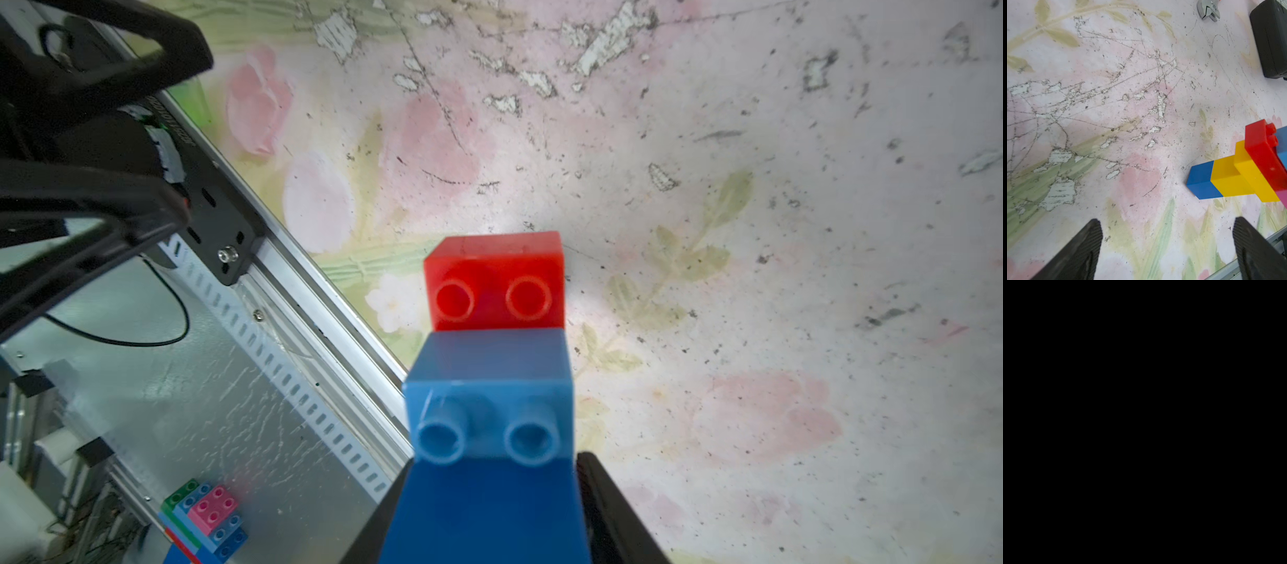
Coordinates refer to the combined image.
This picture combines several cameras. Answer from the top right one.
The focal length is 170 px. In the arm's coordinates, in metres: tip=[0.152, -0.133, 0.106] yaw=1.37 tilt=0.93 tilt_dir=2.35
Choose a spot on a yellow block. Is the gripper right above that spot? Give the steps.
Yellow block: pixel (1254, 166)
Spot straight below the gripper: (1110, 207)
Offset right in the image ≈ 0.099 m
Offset up in the image ≈ 0.036 m
Image right, in the arm's axes = (cos(yaw), sin(yaw)) = (cos(1.37), sin(1.37)) = (0.199, 0.980)
Image up, in the arm's axes = (-sin(yaw), cos(yaw)) = (-0.980, 0.199)
Move = offset right · image right + offset up · image up = 0.099 · (0.199, 0.980) + 0.036 · (-0.980, 0.199) = (-0.016, 0.104) m
Goal = tip + move = (0.152, -0.133) + (-0.016, 0.104) = (0.136, -0.029) m
Length of the move = √((-0.016)² + 0.104²) = 0.105 m
Lined up (within 0.02 m)? 0.105 ≥ 0.02, so no
